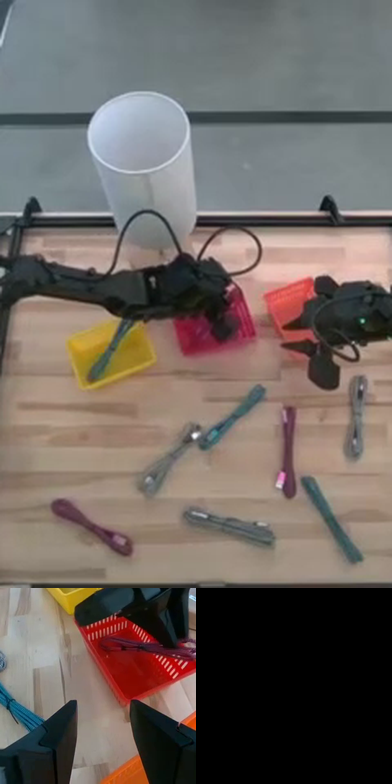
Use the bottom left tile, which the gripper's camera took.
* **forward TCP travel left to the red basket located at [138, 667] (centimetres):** 18.7
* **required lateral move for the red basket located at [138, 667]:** right
